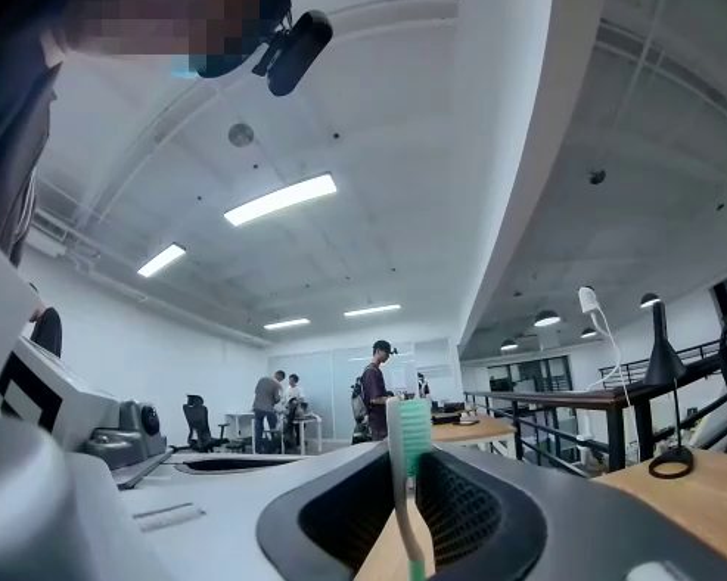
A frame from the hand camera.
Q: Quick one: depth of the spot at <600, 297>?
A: 150.8 in
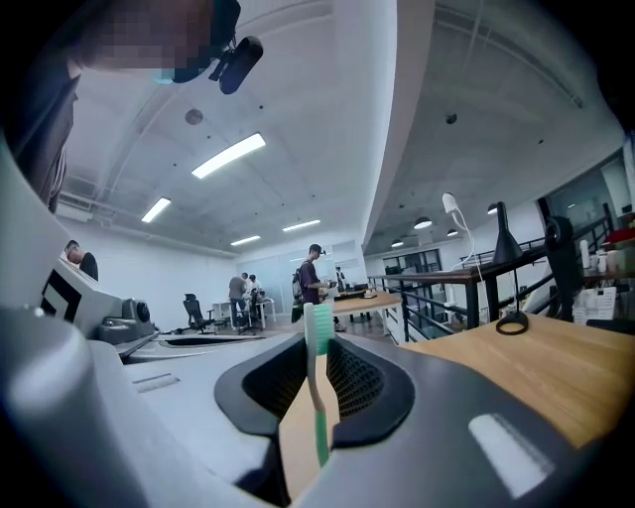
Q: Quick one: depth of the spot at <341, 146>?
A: 97.0 in
